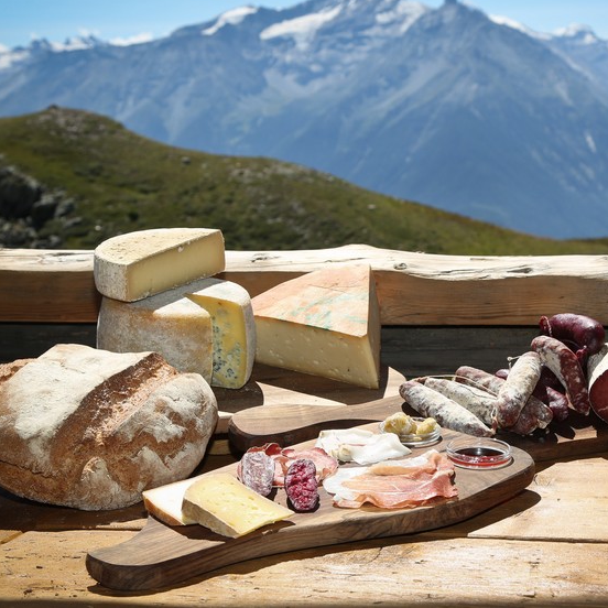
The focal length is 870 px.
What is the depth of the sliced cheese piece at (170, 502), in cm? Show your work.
Edges: (148, 513), (199, 478)
Real size: about 12.4 cm
Size in pixels = sqrt((199 - 148)^2 + (513 - 478)^2) = 62 px
Depth = focal length * real size / size in pixels = 870 * 12.4 / 62 = 174.0 cm
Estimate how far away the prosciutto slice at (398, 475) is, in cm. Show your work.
Edges: (326, 492), (454, 465)
Real size: about 27.3 cm
Size in pixels = sqrt((454 - 326)^2 + (492 - 465)^2) = 131 px
Depth = focal length * real size / size in pixels = 870 * 27.3 / 131 = 181.3 cm
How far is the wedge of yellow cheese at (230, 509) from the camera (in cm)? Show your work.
Edges: (193, 481), (286, 520)
Real size: about 19.2 cm
Size in pixels = sqrt((286 - 193)^2 + (520 - 481)^2) = 101 px
Depth = focal length * real size / size in pixels = 870 * 19.2 / 101 = 165.4 cm
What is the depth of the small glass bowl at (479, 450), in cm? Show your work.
Edges: (445, 450), (512, 456)
Real size: about 15.3 cm
Size in pixels = sqrt((512 - 445)^2 + (456 - 450)^2) = 67 px
Depth = focal length * real size / size in pixels = 870 * 15.3 / 67 = 198.7 cm
